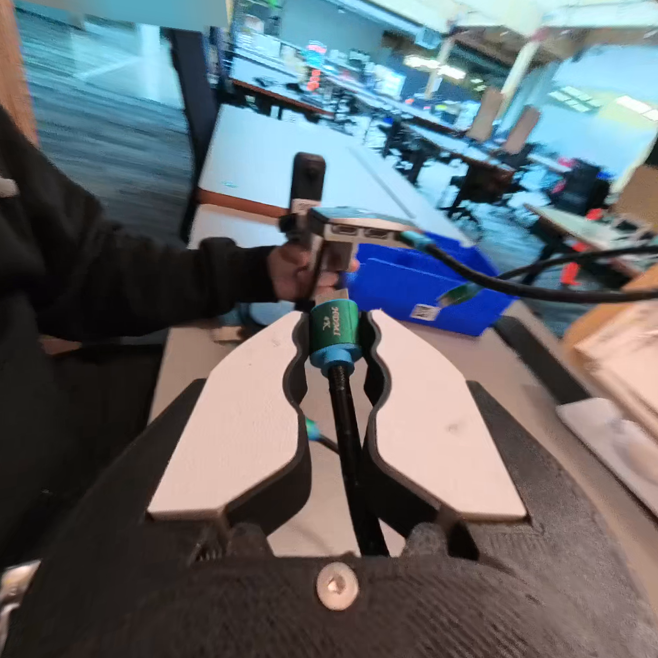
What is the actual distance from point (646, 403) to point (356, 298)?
40.5 centimetres

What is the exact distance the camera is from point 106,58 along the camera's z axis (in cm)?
481.3

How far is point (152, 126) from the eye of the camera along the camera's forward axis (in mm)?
3749

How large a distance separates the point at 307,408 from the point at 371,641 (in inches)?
14.46

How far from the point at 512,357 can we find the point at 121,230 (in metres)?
0.65

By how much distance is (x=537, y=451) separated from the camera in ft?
0.24

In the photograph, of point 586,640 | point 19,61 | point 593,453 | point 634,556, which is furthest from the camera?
point 19,61

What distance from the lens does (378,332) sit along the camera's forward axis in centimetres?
11.5

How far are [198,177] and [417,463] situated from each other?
132.6 cm

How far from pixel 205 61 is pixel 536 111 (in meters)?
2.59

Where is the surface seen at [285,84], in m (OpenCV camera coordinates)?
(-0.357, -2.043, 3.036)

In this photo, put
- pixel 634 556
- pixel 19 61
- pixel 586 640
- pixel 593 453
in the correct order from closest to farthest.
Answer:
pixel 586 640 < pixel 634 556 < pixel 593 453 < pixel 19 61

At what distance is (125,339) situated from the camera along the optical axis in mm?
514

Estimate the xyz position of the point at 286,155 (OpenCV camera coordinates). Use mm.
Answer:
(-144, -598, 1244)

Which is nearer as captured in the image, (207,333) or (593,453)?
(207,333)

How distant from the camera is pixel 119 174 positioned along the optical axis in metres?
2.59

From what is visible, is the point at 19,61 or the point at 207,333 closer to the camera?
the point at 207,333

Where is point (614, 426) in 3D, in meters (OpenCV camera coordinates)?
(0.457, 0.157, 0.549)

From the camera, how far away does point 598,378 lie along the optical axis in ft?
1.48

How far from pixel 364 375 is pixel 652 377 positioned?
1.161ft

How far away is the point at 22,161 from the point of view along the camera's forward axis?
0.34 meters

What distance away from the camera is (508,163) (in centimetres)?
360.3
